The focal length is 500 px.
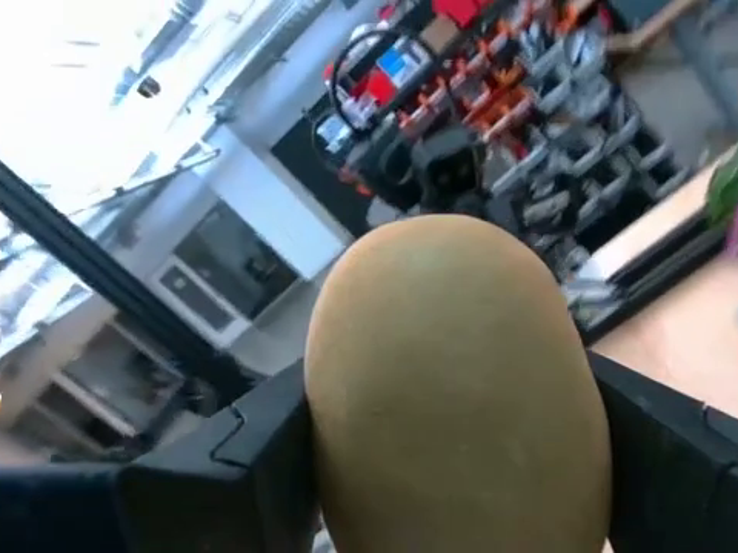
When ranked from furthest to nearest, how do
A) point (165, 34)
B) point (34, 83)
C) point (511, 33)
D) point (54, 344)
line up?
1. point (54, 344)
2. point (165, 34)
3. point (34, 83)
4. point (511, 33)

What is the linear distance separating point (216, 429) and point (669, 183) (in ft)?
7.719

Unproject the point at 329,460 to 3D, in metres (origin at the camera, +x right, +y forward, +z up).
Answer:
(-0.006, 0.077, -0.029)

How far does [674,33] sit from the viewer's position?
7.064 feet

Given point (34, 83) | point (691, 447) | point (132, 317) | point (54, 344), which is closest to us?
point (691, 447)

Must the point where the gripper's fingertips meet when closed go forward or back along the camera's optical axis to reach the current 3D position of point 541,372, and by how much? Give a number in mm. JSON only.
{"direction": "back", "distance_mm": 35}

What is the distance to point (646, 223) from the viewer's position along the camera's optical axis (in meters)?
0.668

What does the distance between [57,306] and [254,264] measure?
1.774 meters

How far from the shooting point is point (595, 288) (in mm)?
614

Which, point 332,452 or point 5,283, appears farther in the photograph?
point 5,283

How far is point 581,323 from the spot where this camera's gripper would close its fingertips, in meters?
0.545

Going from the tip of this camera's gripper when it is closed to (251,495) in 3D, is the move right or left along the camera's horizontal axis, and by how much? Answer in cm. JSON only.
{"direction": "left", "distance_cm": 3.1}

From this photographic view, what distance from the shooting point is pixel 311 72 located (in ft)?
14.972

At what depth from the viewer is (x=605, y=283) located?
0.614m

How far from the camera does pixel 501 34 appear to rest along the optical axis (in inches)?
75.19

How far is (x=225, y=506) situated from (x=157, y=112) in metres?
4.945

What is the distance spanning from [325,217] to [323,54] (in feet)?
4.899

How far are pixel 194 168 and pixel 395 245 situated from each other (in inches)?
202.95

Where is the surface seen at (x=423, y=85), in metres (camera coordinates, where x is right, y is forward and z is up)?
(0.231, 2.068, 0.797)

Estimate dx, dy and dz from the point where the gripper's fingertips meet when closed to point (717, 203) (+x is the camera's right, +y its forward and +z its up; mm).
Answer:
(305, 331, 87)

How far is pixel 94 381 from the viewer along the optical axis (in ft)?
15.732

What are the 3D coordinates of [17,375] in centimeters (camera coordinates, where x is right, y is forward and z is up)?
(-316.5, 463.7, -89.8)

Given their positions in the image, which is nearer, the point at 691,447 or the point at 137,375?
the point at 691,447

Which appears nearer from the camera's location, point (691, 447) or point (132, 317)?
point (691, 447)

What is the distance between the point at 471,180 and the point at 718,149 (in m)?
2.384

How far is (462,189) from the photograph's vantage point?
42.3cm

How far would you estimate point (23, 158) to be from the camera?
12.737 ft
